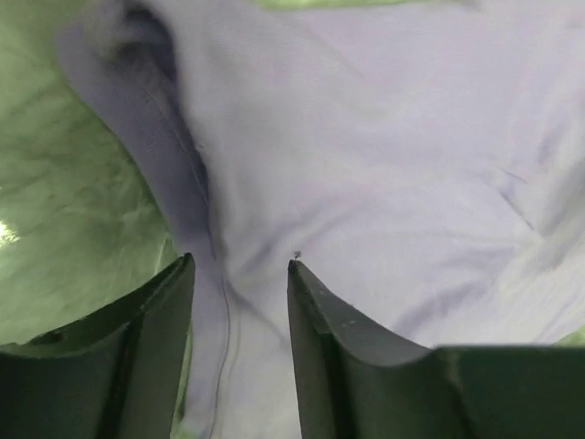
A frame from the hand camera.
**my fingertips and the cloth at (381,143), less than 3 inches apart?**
No

